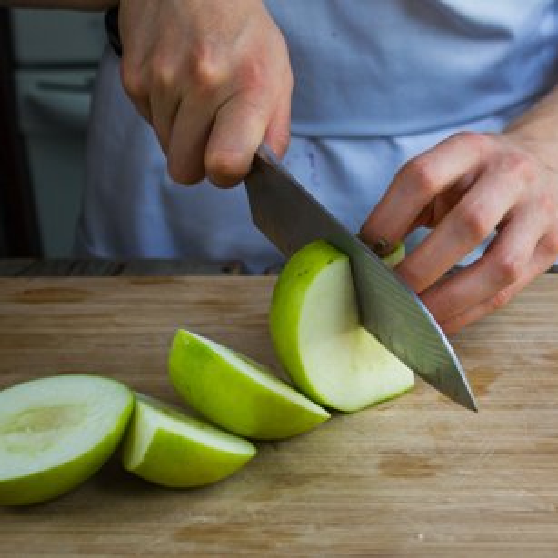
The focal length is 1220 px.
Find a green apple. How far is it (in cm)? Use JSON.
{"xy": [331, 333], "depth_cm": 59.3}
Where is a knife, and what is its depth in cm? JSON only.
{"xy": [368, 269], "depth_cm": 58.0}
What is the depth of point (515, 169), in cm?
60.1
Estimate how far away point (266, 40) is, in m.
0.623
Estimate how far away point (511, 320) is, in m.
0.667
